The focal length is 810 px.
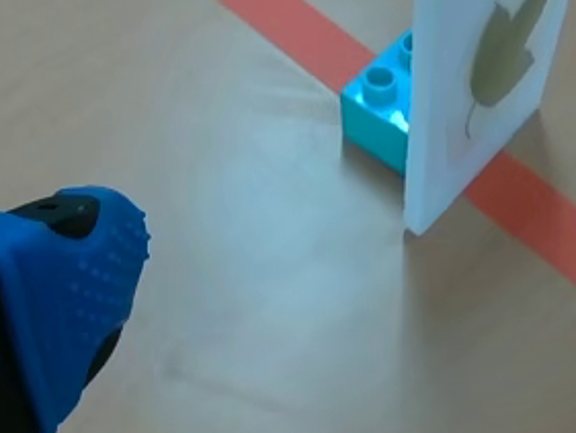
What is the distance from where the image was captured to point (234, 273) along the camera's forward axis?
20.8 centimetres

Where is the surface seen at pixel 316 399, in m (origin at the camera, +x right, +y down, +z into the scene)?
(0.007, 0.043, 0.191)

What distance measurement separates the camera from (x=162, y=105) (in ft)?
0.774

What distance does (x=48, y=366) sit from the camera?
98 mm

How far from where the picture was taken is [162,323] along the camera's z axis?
0.203 m

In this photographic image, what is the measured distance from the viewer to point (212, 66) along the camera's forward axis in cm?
24.2

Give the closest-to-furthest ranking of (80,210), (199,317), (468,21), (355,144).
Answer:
(80,210)
(468,21)
(199,317)
(355,144)

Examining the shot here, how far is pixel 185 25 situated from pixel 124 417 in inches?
4.74

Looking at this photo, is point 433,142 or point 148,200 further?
point 148,200

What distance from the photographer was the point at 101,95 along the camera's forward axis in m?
0.239

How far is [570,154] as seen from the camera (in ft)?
0.729

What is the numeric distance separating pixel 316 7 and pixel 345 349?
4.47 inches

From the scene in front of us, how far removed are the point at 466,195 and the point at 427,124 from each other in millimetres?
51

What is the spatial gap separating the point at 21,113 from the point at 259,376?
4.10 inches

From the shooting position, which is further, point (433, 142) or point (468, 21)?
point (433, 142)

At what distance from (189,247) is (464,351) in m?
0.075

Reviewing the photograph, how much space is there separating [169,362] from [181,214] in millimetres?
40

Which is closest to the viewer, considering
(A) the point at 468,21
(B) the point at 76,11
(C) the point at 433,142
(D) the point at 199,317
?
(A) the point at 468,21

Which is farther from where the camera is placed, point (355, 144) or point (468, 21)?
point (355, 144)

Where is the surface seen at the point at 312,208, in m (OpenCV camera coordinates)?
(0.007, -0.002, 0.217)

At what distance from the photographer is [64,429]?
19.1cm

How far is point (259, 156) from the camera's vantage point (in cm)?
22.6

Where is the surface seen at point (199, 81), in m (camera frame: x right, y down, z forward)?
(-0.025, -0.040, 0.240)
